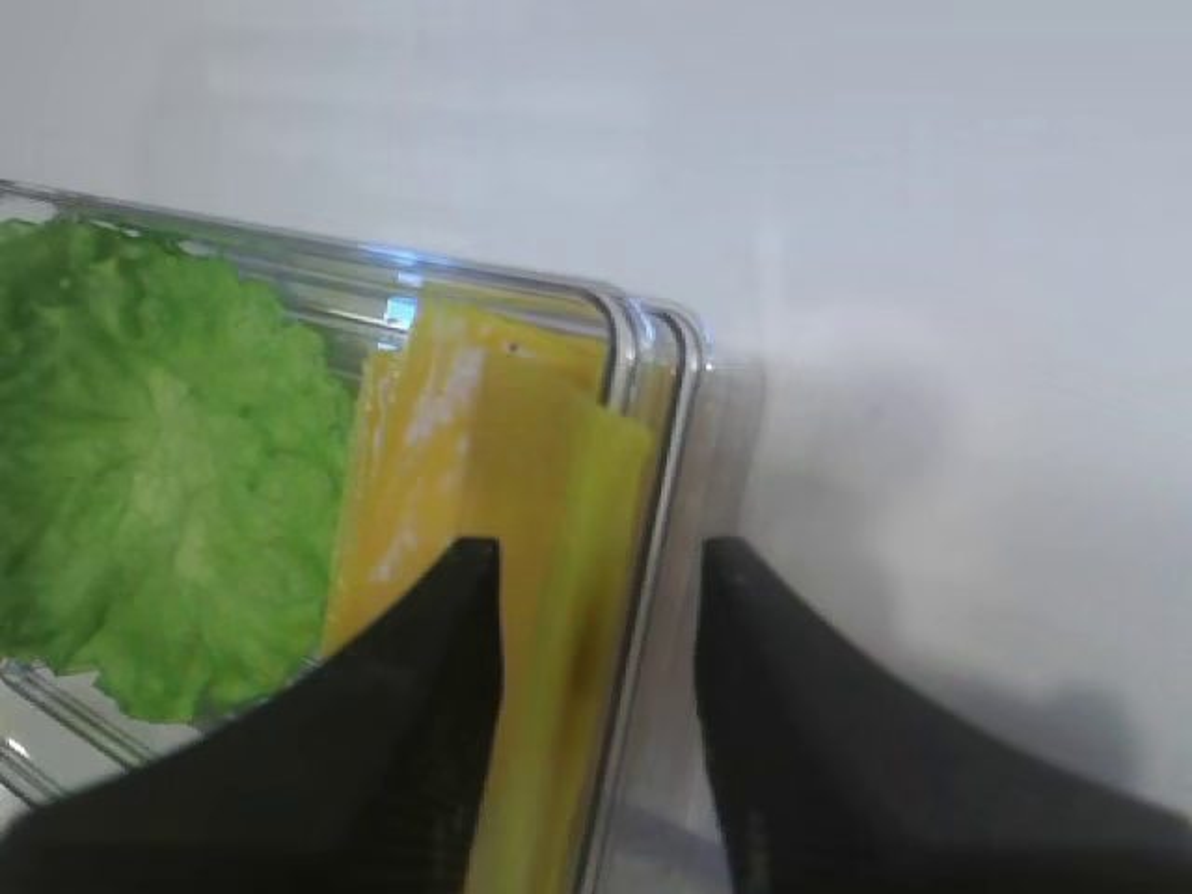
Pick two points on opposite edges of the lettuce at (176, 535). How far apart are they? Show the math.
Actual size ≈ 12.1 cm
Edge pixels: (176, 246), (176, 719)
Size in the image = 719 - 246 = 473 px
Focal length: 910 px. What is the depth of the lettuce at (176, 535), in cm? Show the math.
Depth = focal length * actual size / size in the image = 910 * 12.1 / 473 = 23.3 cm
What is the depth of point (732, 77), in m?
0.199
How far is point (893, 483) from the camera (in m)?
0.180
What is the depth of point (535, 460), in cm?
14.8
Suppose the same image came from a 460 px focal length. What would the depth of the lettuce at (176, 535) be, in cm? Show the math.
Depth = focal length * actual size / size in the image = 460 * 12.1 / 473 = 11.8 cm
